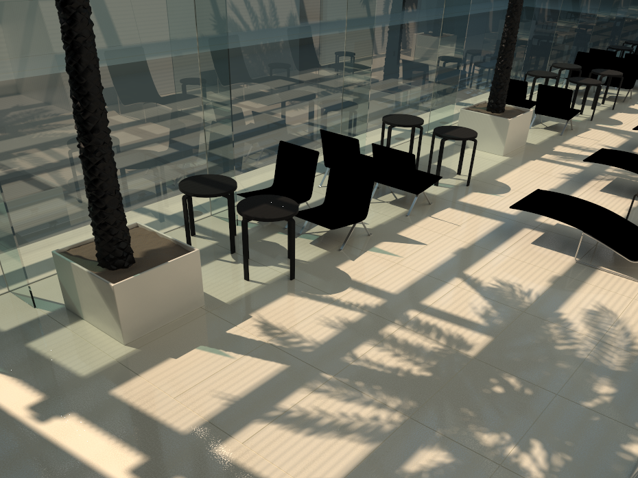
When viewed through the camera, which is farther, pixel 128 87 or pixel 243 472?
pixel 128 87

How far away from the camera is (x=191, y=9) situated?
7.37 meters

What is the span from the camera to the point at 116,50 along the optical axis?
266 inches

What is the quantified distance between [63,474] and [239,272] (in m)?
3.29

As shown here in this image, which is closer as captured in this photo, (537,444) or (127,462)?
(127,462)

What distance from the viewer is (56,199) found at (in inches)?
260

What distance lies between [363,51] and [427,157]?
242 centimetres

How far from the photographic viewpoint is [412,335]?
5905mm

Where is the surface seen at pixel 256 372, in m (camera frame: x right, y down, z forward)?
(-0.56, 1.19, 5.28)

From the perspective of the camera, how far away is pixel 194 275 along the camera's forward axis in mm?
6064

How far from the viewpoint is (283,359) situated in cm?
547

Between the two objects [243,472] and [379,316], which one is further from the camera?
[379,316]

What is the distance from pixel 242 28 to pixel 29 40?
2.73 metres

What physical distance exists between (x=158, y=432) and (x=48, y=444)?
819mm

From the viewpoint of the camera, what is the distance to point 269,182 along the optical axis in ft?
30.2

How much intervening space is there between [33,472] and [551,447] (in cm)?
394

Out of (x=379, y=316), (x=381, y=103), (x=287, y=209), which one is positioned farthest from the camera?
(x=381, y=103)

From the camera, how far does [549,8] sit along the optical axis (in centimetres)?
1513

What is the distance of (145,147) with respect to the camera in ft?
24.0

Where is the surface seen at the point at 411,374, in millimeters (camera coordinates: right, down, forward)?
(841, 1226, 5312)

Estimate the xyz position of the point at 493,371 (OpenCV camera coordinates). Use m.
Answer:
(1.62, 1.21, 5.40)

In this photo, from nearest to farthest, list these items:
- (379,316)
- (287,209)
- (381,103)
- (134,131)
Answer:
1. (379,316)
2. (287,209)
3. (134,131)
4. (381,103)

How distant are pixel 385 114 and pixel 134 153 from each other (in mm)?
5173
